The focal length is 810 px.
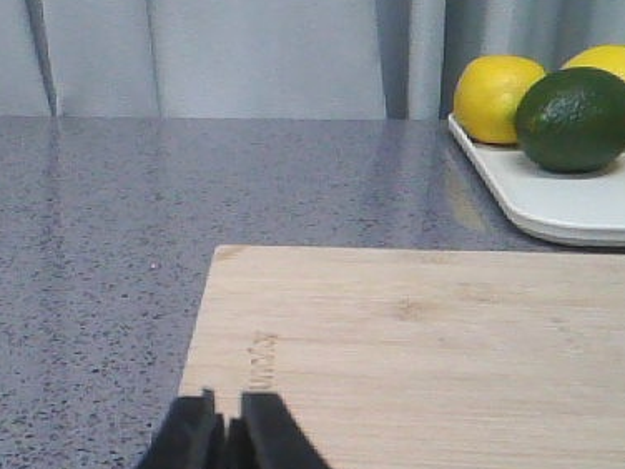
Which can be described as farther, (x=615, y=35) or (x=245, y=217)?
(x=615, y=35)

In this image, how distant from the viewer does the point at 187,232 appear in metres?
0.438

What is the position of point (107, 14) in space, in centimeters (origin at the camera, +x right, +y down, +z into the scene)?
(-16.4, -17.6, 64.4)

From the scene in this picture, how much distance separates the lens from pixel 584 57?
24.27 inches

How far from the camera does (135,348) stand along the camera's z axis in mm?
315

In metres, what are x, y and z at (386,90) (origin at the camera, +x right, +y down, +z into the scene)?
(0.061, -0.121, 0.702)

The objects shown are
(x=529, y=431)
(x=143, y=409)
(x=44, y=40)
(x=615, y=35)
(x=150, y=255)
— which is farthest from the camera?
(x=615, y=35)

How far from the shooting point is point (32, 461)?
24.6cm

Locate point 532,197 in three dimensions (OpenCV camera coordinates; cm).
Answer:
(12.8, -2.2, 49.8)

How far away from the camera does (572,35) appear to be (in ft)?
2.391

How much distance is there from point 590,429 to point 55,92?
0.541 metres

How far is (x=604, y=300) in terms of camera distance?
0.338 metres

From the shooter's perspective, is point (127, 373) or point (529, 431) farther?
point (127, 373)

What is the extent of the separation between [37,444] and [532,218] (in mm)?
278

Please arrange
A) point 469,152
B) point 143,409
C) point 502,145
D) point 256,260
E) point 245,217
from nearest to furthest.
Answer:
point 143,409 → point 256,260 → point 245,217 → point 469,152 → point 502,145

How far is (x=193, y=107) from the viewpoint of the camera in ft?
2.254

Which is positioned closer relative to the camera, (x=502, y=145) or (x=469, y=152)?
(x=469, y=152)

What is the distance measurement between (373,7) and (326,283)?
1.248 feet

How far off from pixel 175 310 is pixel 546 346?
0.493ft

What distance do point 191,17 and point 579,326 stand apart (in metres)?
0.447

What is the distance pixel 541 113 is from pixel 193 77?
29.0 cm

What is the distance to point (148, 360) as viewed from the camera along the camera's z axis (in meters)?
0.307

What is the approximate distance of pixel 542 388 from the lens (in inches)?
10.84
